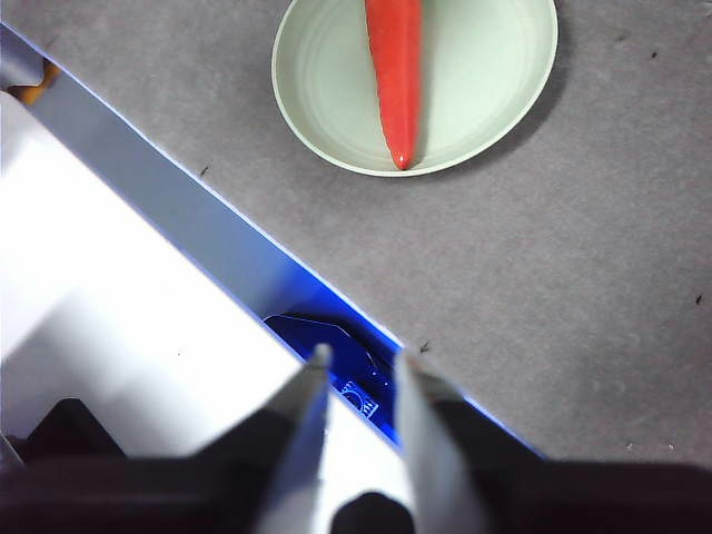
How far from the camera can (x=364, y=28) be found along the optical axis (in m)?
0.390

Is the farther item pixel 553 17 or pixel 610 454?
pixel 553 17

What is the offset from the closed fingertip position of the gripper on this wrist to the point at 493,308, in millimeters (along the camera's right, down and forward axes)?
(82, 2, 185)

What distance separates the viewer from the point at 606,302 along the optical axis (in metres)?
0.304

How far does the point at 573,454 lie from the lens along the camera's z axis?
0.289 metres

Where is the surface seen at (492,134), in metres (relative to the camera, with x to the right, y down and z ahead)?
(0.083, -0.086, 0.328)

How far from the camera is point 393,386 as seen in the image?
3.030 ft

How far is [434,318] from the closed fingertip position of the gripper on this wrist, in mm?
197

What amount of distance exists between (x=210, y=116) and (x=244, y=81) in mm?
39

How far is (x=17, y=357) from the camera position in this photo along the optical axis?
0.393m

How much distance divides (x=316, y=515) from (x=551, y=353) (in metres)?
0.175

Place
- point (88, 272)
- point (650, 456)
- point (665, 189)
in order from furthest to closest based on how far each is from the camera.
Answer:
point (88, 272), point (665, 189), point (650, 456)

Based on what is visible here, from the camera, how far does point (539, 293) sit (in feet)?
1.031

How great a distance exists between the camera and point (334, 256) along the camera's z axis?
351 millimetres

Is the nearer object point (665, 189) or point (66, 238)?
point (665, 189)

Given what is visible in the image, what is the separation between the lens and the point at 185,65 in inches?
16.52

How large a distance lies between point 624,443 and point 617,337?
59 mm

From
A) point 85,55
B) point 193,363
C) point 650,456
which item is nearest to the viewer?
point 650,456

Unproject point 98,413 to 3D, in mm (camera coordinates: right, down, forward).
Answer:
(-195, 109, 370)

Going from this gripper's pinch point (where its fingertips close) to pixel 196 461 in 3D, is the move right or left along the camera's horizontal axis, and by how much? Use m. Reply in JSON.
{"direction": "left", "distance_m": 0.019}

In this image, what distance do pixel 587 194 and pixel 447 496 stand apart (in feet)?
0.923

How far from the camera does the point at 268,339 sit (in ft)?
1.143

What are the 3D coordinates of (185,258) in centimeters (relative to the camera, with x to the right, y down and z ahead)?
(-13.6, -0.5, 38.2)

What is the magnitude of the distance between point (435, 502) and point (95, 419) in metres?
0.354

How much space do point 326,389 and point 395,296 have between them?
0.217 m

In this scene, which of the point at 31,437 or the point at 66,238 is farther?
the point at 66,238

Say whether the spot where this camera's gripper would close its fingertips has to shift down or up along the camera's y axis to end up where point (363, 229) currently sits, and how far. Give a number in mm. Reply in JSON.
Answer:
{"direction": "up", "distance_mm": 51}
